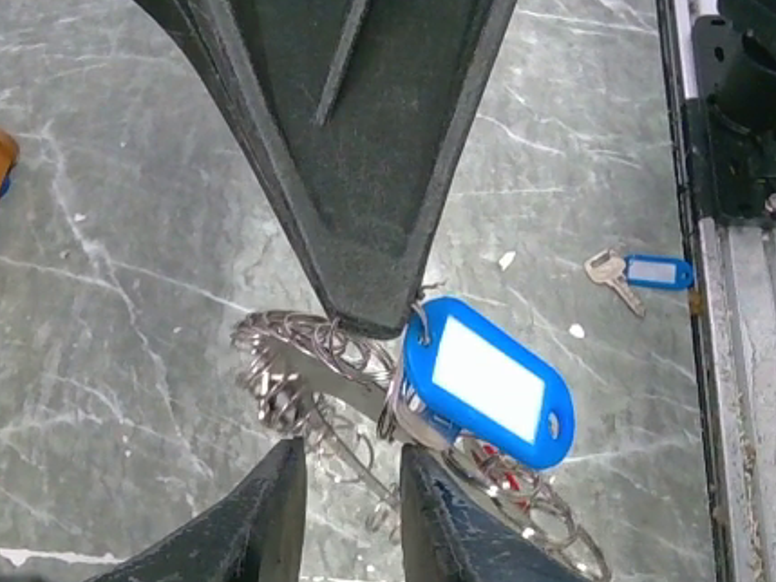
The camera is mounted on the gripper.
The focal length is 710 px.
Question: How far do I shift left or right to line up with the blue-tagged key at (474, 376), in centimetres? Answer in JSON. Positive means right.
Answer: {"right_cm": 2.1}

Question: Compute the depth of the blue-tagged key at (474, 376) in camera coordinates. Report lengths in centimetres. Answer in JSON.
Answer: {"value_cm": 13.4}

